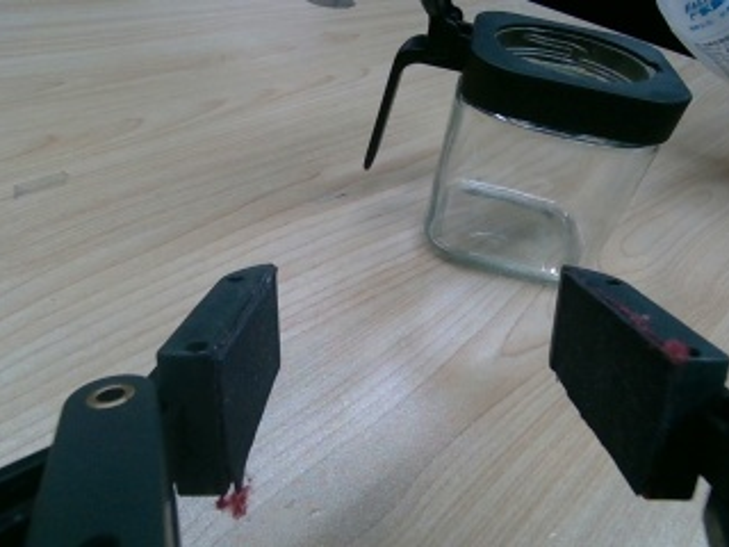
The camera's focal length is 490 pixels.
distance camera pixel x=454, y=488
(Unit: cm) Estimated at 13.4 centimetres.
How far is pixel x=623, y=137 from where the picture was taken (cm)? It's 15.4 centimetres away.
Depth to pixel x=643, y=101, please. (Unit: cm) Around 14.6 centimetres.
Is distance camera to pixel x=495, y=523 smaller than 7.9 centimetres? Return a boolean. false
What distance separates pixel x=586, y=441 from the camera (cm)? 15.0 centimetres.
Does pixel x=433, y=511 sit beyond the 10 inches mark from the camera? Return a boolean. false
